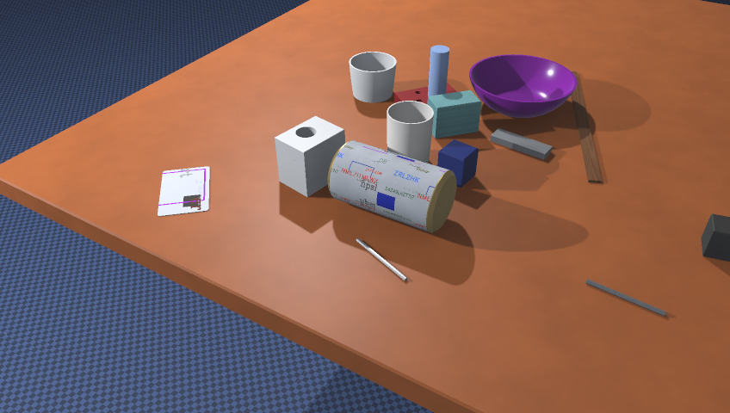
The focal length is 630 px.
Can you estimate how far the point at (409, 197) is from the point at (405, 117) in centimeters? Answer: approximately 16 centimeters
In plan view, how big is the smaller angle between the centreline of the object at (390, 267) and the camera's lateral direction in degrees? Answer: approximately 51 deg
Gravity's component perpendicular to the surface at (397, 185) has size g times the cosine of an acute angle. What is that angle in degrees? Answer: approximately 48 deg
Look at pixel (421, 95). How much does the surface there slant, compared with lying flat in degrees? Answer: approximately 3 deg
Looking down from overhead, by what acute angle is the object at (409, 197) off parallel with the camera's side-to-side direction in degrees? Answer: approximately 30 deg
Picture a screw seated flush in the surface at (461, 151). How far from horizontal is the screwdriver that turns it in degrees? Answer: approximately 90 deg
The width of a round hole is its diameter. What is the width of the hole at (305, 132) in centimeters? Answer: approximately 2 centimeters
